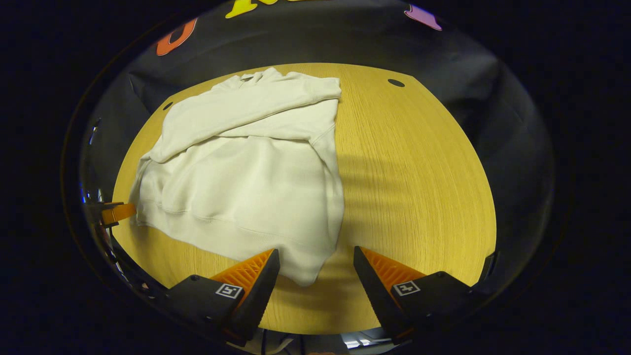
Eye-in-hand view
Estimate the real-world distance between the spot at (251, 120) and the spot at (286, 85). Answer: 15.3 cm.
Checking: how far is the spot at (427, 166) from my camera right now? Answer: 20.9 cm.
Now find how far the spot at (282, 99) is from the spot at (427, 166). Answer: 29.7 cm.
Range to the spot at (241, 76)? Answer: 38.6 cm.
